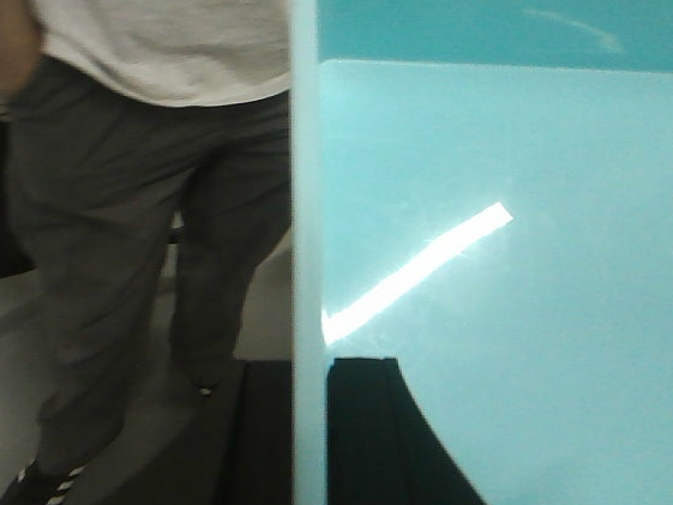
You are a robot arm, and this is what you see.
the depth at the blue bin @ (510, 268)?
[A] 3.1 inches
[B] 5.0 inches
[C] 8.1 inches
[C] 8.1 inches

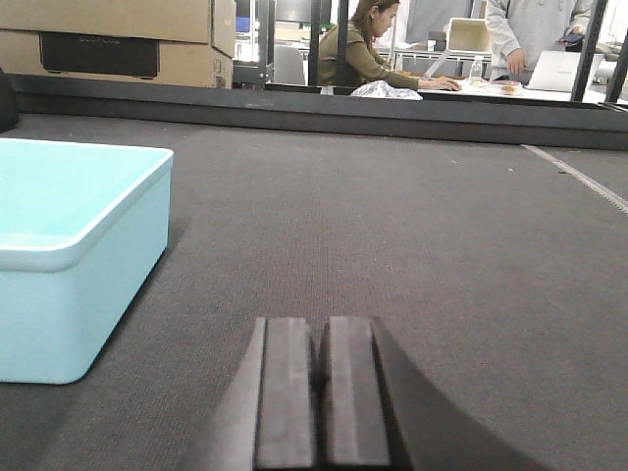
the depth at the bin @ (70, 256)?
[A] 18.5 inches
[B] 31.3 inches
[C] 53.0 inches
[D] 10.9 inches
[D] 10.9 inches

